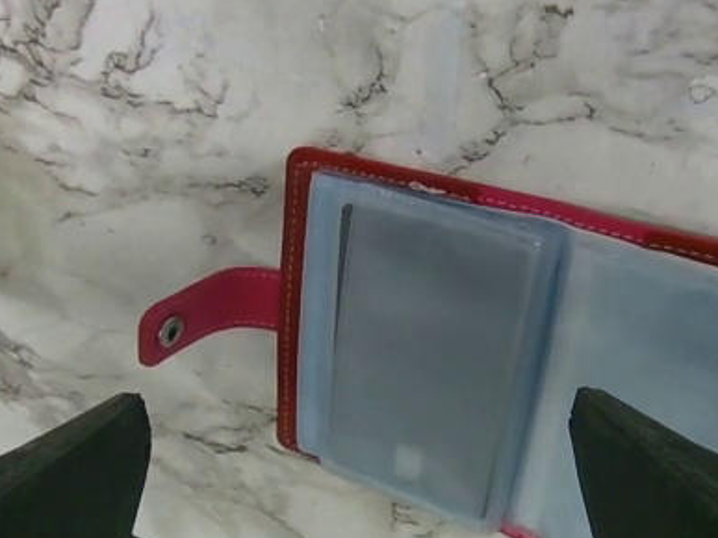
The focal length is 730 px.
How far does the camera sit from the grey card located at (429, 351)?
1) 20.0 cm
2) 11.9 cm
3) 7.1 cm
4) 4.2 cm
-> 1) 20.0 cm
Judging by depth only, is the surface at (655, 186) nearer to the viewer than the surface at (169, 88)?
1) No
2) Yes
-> 2) Yes
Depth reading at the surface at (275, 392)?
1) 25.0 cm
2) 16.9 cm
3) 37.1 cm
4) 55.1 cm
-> 1) 25.0 cm
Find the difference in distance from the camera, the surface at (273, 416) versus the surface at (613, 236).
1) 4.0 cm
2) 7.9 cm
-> 2) 7.9 cm
